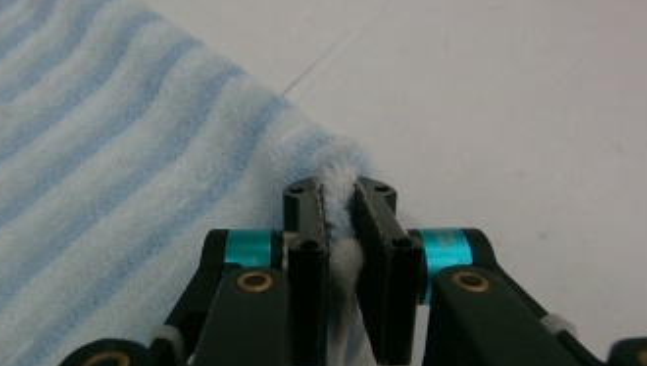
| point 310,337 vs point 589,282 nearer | point 310,337 |
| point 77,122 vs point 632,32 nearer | point 77,122 |
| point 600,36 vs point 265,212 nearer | point 265,212 |
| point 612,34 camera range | 6.0 inches |
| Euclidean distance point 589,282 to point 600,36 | 3.5 inches |
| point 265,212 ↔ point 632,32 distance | 5.6 inches |
